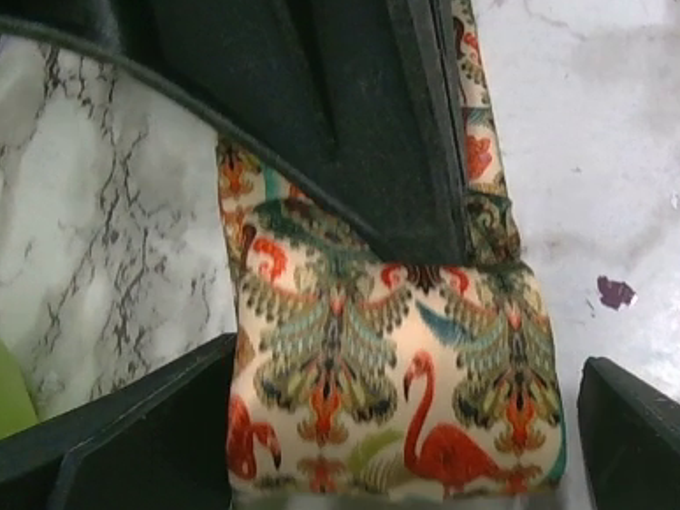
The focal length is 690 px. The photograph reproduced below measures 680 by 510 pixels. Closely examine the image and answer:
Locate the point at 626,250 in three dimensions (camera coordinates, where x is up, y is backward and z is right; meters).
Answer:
(0.001, -0.161, 0.070)

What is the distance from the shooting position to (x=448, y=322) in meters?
0.118

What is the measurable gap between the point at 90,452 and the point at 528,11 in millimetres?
162

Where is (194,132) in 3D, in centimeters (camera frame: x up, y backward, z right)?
(3.3, -19.8, -3.9)

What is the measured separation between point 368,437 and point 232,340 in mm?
38

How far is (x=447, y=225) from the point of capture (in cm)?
13.8

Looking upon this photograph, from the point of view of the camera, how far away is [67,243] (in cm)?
19.2

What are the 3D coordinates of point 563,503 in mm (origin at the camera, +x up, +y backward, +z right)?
(-54, -143, 49)

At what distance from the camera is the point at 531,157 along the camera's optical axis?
17.5 centimetres

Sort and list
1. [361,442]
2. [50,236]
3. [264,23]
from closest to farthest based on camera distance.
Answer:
[361,442] < [264,23] < [50,236]

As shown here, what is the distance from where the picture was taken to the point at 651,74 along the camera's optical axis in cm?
17.8

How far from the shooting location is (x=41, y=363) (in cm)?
18.0

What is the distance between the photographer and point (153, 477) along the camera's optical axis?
0.353ft

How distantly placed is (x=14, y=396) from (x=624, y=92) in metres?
0.166

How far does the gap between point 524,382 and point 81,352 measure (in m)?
0.115

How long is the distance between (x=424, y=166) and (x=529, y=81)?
6.5 cm

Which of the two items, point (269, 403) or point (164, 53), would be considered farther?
point (164, 53)

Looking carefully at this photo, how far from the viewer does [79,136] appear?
0.671ft

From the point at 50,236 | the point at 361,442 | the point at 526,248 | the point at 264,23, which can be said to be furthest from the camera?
the point at 50,236

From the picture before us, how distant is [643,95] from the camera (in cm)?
17.6

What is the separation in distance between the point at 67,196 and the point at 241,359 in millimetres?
100

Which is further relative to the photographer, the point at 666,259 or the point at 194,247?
the point at 194,247
